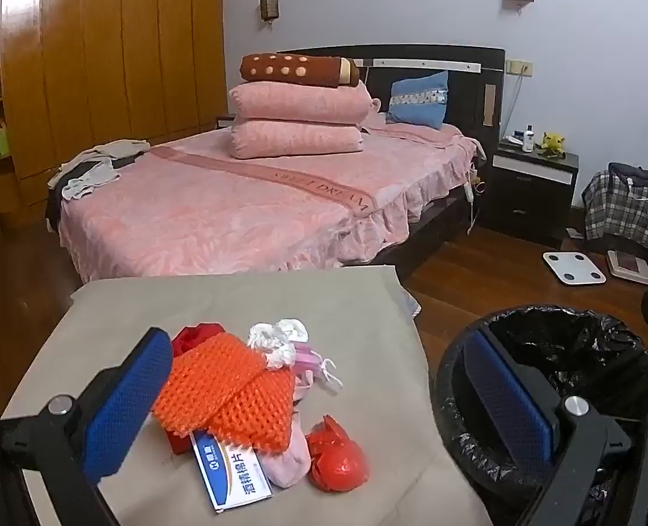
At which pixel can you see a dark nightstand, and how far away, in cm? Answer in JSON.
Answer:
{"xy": [531, 183], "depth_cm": 159.9}

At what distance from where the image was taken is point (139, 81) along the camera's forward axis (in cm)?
268.9

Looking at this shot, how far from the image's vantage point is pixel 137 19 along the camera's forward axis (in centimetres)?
236.8

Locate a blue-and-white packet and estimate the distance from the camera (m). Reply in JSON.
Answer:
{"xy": [235, 476], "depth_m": 0.269}

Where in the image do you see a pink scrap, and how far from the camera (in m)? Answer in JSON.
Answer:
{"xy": [287, 463], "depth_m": 0.288}

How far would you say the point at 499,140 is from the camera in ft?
6.27

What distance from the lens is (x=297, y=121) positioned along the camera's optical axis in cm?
149.3

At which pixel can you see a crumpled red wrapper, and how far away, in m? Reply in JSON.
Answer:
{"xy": [336, 458], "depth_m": 0.290}

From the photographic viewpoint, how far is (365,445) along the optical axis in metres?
0.34

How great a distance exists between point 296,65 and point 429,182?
0.77 m

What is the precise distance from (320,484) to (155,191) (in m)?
1.21

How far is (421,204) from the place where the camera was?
1.39 m

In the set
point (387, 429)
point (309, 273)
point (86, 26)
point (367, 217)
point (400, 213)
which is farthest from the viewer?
point (86, 26)

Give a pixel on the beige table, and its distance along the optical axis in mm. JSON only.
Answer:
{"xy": [254, 302], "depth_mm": 562}

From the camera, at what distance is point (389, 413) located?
37.1 cm

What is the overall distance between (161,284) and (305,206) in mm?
549

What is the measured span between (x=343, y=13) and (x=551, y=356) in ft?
8.95

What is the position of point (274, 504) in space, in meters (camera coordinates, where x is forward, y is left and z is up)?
(0.277, 0.045, -0.229)

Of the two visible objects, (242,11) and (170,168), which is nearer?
(170,168)

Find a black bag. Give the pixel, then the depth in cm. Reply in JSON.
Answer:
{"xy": [578, 363], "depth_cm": 43.5}

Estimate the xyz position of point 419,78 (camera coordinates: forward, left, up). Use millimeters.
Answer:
(1980, -614, 1156)

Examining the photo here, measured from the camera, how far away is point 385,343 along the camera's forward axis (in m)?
0.47

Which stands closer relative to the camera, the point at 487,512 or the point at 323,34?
the point at 487,512
